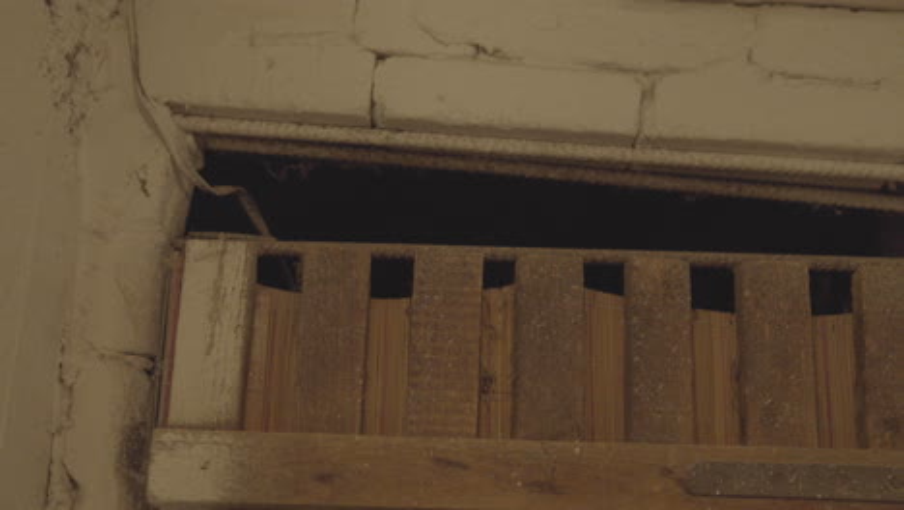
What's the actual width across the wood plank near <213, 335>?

Probably around 2.2 in.

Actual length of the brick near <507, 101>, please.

8.4 in, roughly.

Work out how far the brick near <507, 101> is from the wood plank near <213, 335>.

Estimated: 11.8 in.

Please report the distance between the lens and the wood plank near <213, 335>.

38.2 in.

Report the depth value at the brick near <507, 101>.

Somewhere near 39.2 in.

